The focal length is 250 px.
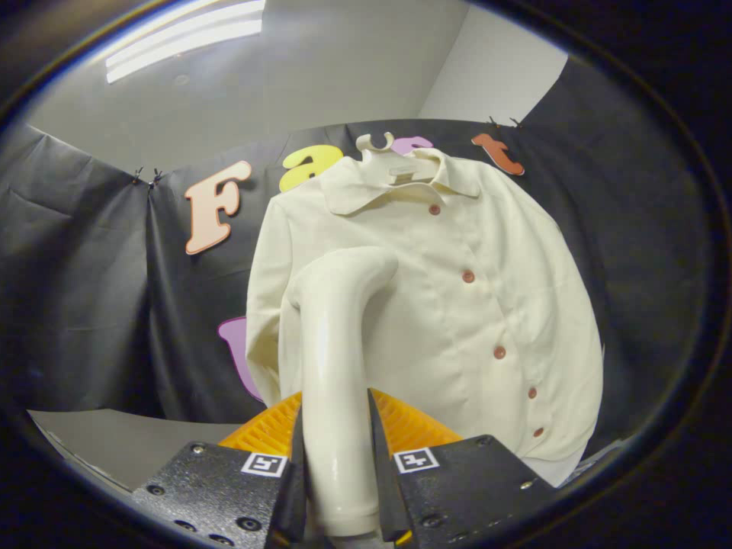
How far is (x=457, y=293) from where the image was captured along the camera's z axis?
250 mm

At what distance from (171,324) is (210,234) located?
0.333 meters

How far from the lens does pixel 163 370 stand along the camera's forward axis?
458mm

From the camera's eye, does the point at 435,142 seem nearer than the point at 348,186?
No

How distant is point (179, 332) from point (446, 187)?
0.750 meters

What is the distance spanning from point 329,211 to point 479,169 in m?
0.270

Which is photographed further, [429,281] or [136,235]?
[136,235]

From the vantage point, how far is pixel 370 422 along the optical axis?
9.8 centimetres

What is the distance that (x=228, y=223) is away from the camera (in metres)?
0.660

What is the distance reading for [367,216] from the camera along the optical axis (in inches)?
11.14

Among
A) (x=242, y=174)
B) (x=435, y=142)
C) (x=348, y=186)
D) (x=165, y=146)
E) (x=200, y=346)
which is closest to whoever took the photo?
(x=348, y=186)

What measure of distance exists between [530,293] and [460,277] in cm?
9.5

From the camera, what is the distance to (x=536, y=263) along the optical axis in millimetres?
265

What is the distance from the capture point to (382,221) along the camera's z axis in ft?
0.924

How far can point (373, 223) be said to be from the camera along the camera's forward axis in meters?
0.279

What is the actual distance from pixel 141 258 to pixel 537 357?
968mm

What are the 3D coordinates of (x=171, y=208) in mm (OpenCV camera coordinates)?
(-683, -284, 661)

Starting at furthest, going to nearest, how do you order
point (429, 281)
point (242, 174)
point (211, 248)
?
point (242, 174), point (211, 248), point (429, 281)

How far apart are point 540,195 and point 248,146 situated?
1.158 m

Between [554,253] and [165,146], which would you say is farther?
[165,146]

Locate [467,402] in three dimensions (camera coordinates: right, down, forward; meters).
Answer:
(0.105, 0.142, 0.201)

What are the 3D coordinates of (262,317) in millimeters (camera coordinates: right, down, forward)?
(-101, 48, 227)

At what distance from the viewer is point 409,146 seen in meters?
0.823
